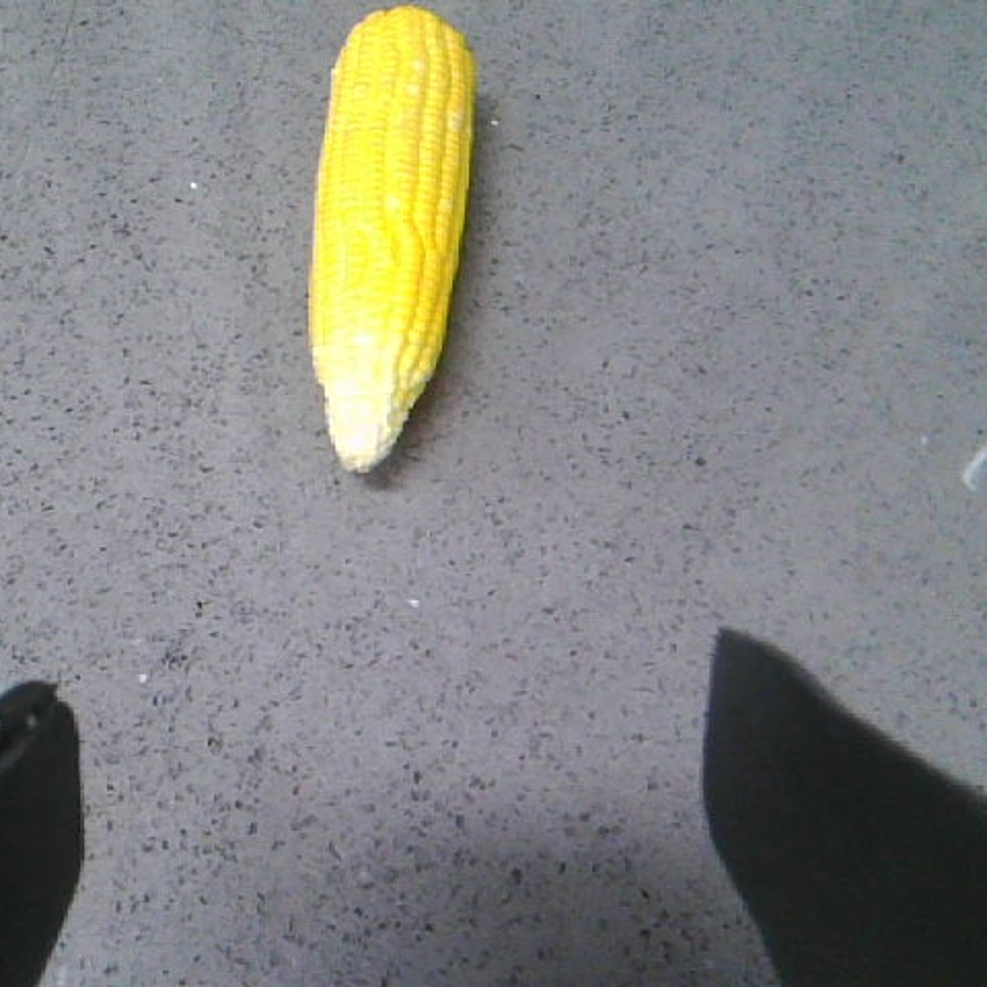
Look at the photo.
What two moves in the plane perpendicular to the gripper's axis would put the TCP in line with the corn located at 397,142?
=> 0.1 cm to the right / 5.5 cm up
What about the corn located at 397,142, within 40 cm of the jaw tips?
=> yes
